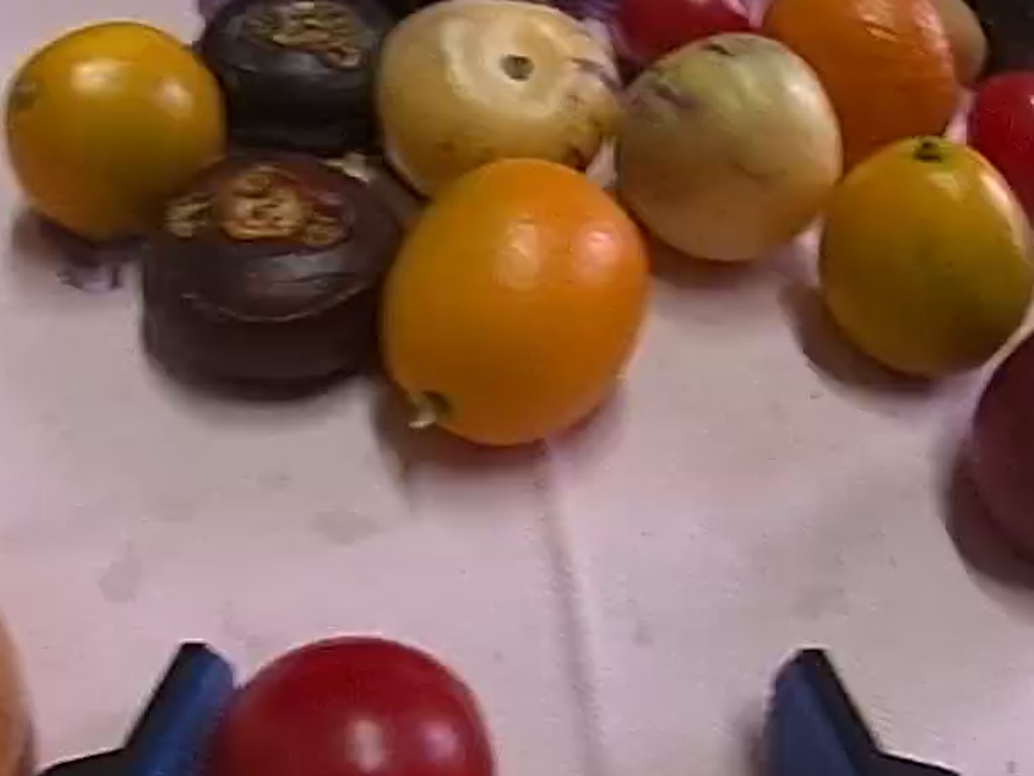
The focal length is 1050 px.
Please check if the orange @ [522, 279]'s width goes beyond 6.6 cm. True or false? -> False
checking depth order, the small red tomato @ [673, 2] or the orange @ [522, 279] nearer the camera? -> The orange
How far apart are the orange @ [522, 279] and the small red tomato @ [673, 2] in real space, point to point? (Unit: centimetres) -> 10.0 cm
